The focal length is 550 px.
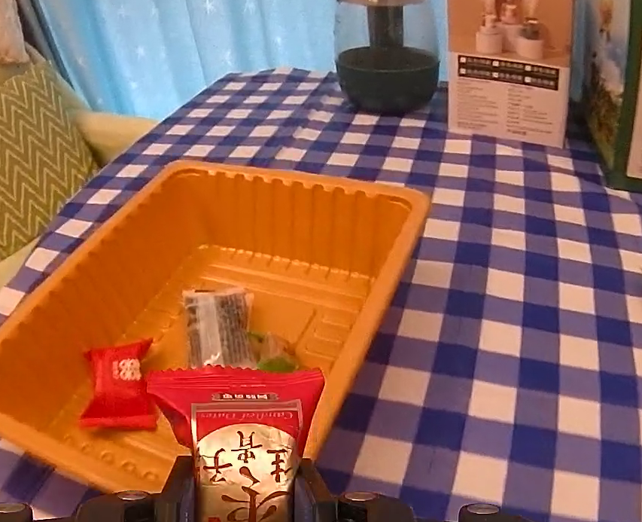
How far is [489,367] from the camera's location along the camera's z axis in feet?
1.12

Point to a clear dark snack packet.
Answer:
(219, 321)

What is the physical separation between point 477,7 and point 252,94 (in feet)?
1.13

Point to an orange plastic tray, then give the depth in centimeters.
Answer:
(403,238), 34.6 centimeters

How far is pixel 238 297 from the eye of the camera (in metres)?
0.38

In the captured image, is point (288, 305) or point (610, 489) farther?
point (288, 305)

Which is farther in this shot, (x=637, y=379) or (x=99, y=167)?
(x=99, y=167)

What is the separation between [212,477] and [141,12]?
128.2cm

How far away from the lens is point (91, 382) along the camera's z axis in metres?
0.35

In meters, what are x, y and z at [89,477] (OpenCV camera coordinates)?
(-0.102, 0.095, 0.222)

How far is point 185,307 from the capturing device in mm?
371

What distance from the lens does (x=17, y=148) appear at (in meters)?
1.10

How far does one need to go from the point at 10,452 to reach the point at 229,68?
96.9 centimetres

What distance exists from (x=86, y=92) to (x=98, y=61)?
10.4cm

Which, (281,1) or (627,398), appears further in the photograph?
(281,1)

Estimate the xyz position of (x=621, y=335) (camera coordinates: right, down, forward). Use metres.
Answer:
(0.212, 0.045, 0.353)

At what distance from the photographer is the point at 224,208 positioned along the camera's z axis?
441 mm

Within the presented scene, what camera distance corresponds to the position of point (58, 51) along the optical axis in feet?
4.41

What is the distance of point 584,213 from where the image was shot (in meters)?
0.47
